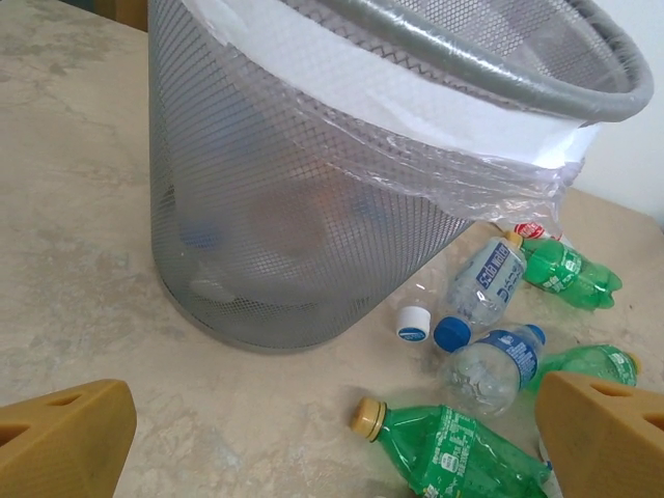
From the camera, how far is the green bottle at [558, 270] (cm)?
About 48.8 cm
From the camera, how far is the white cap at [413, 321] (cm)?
About 36.4 cm
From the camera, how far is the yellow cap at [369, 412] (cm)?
About 31.4 cm
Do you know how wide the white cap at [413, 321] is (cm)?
About 2.9 cm
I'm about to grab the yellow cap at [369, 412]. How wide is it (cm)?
About 2.3 cm
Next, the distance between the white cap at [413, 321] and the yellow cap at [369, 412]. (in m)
About 0.091 m
